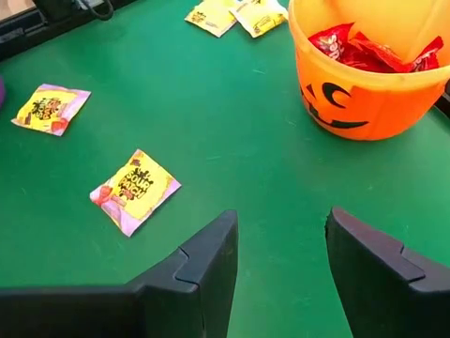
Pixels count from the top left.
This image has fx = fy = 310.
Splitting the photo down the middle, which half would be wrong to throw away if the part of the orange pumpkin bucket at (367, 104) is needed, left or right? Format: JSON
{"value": "right"}
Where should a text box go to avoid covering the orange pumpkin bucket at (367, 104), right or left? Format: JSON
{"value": "left"}
